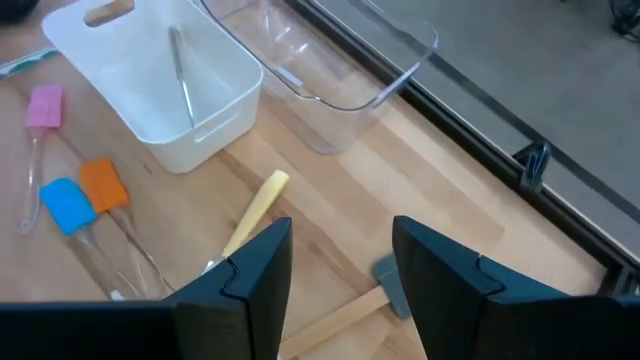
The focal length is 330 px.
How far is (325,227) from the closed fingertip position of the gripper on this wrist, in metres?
0.247

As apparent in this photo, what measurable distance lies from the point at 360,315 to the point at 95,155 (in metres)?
0.325

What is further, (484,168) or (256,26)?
(256,26)

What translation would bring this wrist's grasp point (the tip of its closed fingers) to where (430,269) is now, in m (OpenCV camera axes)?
(0.017, 0.004, -0.028)

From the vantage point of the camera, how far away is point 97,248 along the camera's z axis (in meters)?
0.311

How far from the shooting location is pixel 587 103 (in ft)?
5.573

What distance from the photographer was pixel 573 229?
38.2 cm

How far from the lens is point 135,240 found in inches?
12.57

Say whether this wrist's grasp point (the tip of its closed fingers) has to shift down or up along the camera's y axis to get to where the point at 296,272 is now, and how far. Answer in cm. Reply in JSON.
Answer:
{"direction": "down", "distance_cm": 7.7}

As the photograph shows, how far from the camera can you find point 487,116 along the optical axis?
1562 millimetres

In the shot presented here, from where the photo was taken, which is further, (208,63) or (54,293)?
(208,63)

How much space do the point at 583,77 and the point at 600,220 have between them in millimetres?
868

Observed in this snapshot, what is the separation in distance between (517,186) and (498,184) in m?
0.021

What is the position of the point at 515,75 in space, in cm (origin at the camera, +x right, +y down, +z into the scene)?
(103.9, -54.0, 171.5)

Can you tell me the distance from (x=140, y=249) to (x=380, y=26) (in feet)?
1.386

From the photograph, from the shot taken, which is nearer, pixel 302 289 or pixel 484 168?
pixel 302 289

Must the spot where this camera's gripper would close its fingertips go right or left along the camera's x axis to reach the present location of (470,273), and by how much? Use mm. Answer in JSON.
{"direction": "right", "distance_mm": 21}

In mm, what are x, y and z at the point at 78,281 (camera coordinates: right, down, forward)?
(-221, 95, 297)

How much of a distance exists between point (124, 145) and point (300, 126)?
0.199m

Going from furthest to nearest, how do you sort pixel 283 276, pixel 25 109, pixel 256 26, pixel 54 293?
1. pixel 256 26
2. pixel 25 109
3. pixel 54 293
4. pixel 283 276

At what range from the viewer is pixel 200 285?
62mm

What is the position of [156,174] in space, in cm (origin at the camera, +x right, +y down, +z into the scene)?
(-17.5, -0.3, 35.1)

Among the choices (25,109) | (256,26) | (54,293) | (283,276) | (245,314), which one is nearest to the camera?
(245,314)

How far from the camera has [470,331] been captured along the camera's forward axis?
66 millimetres

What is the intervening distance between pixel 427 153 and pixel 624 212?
159.5cm

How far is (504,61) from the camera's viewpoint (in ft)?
5.737

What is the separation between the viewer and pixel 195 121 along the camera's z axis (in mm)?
383
